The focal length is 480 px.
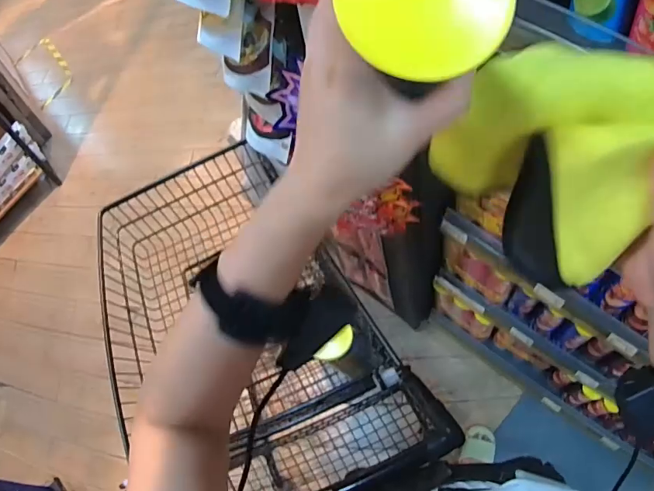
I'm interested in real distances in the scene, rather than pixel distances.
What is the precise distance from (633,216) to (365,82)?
0.616ft

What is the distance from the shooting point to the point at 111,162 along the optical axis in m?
1.964

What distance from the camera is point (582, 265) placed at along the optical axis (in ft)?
0.962

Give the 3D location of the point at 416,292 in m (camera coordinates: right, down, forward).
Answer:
(0.222, 0.120, 1.183)

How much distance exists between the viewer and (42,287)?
1771mm

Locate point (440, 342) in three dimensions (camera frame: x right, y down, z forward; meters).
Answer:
(0.358, 0.322, 1.497)

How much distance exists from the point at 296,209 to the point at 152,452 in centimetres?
19.5

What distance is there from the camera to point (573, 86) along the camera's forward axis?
23.9 cm

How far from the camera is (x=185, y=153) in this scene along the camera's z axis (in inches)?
77.97

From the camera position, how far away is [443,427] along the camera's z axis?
19.33 inches

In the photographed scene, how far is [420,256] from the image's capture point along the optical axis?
1044 millimetres

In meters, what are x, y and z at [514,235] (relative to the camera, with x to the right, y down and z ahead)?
(0.135, -0.004, 0.328)

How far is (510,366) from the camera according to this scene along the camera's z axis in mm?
1306

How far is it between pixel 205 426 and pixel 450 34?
277mm

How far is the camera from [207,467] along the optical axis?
0.294 meters
